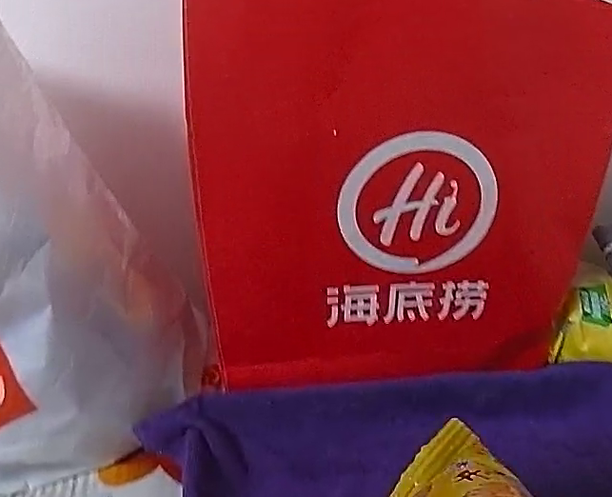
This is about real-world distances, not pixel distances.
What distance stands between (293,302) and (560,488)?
199 mm

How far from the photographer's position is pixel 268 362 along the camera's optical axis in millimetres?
352

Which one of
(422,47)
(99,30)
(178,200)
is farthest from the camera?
(178,200)

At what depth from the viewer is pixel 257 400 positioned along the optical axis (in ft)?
1.137

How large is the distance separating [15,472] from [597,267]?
1.489ft

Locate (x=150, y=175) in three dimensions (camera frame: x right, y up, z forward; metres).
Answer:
(-0.107, 0.053, 0.393)

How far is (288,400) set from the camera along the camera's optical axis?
0.348 metres

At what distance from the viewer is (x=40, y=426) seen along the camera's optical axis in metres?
0.293

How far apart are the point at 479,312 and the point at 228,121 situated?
7.43 inches

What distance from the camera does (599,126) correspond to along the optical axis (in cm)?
28.5

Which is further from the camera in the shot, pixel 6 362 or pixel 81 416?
pixel 81 416

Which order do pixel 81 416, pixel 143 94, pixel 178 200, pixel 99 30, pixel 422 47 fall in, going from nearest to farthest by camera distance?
pixel 422 47 → pixel 81 416 → pixel 99 30 → pixel 143 94 → pixel 178 200

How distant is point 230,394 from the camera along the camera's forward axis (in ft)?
1.141

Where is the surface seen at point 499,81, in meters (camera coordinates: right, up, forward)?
(0.088, 0.085, 0.267)

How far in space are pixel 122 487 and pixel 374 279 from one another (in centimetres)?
20.0

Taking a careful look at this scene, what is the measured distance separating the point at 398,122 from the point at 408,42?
4.0 cm

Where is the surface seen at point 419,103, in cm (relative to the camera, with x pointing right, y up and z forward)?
(5.0, 7.0, 27.0)

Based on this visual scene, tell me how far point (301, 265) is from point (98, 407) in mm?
139

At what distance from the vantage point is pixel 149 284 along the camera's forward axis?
1.132ft

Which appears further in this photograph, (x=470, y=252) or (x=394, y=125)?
(x=470, y=252)

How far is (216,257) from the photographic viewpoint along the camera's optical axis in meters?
0.307

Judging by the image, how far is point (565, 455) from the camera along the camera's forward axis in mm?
332

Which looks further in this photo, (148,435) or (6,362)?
(148,435)
